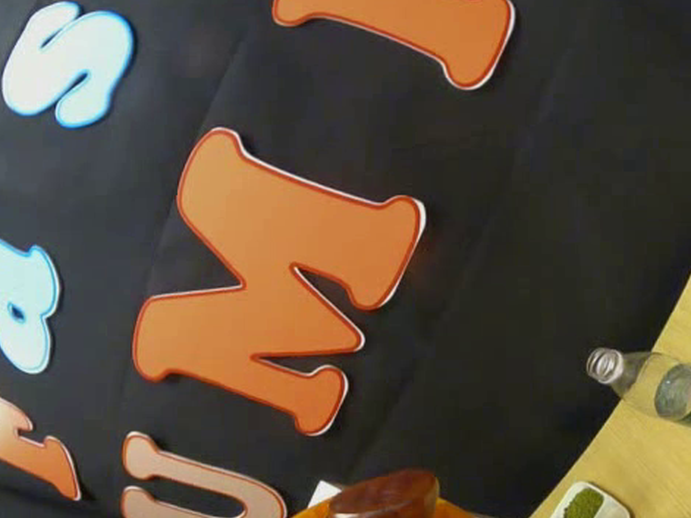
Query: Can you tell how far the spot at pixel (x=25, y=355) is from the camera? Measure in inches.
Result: 24.4 inches
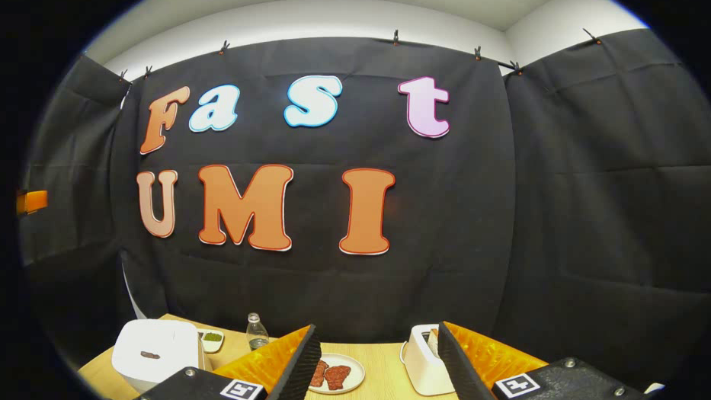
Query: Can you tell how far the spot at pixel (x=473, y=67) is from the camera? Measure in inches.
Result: 31.7 inches
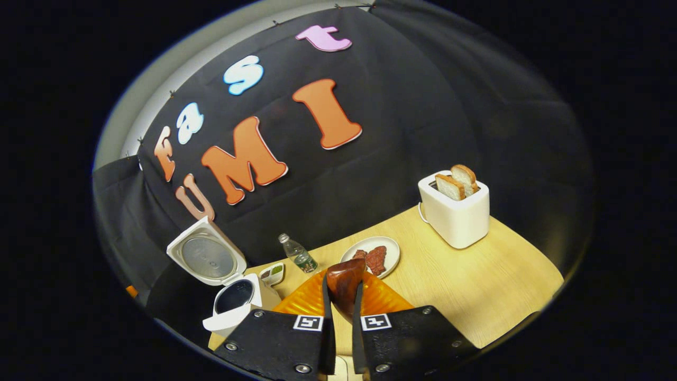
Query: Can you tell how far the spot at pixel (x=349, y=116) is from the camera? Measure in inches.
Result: 22.1 inches
